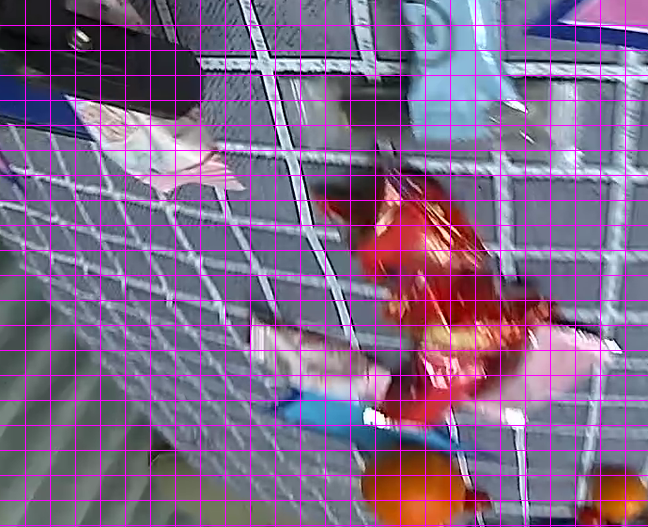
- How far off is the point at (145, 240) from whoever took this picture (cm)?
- 32.4 cm
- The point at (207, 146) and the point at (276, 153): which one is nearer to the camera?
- the point at (207, 146)
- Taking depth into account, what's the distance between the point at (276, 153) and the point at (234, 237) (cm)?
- 6.6 cm
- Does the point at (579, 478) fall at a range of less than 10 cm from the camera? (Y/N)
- N
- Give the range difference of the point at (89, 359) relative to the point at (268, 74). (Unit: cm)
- 90.5 cm
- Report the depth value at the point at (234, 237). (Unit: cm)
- 28.1 cm
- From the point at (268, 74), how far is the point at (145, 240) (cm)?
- 15.8 cm
